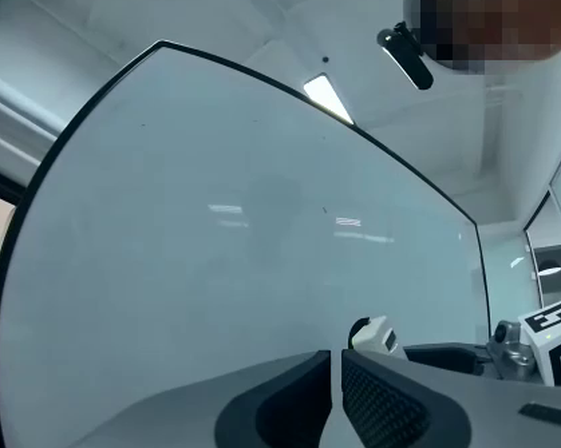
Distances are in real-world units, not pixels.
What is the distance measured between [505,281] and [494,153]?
1.87m

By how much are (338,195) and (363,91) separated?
204.1 cm

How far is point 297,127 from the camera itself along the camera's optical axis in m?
0.38

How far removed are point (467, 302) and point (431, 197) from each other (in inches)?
14.36

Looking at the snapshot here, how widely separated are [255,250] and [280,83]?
372mm

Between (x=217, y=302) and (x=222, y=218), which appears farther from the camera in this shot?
(x=222, y=218)

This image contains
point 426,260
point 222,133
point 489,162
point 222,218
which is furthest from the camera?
point 489,162

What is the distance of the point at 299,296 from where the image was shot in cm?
26.2

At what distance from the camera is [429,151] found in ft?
6.96

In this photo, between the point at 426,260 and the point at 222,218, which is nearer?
the point at 222,218

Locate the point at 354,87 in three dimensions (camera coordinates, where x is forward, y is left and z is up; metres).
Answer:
(1.773, -0.644, 1.387)

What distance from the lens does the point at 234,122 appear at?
13.16 inches

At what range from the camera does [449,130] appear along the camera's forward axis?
1.75m

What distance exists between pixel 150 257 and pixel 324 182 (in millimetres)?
283

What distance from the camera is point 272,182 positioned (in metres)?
0.32

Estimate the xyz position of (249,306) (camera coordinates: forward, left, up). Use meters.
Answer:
(0.237, 0.040, -0.099)

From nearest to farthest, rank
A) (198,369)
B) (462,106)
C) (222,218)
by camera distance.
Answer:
(198,369), (222,218), (462,106)

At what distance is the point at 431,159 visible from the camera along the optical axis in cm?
220.7

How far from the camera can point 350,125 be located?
45.7 cm

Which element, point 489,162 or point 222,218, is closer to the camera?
point 222,218

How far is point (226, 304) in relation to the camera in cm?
23.0

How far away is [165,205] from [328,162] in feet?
0.92

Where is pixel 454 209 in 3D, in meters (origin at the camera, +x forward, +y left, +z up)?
(0.566, -0.621, 0.078)
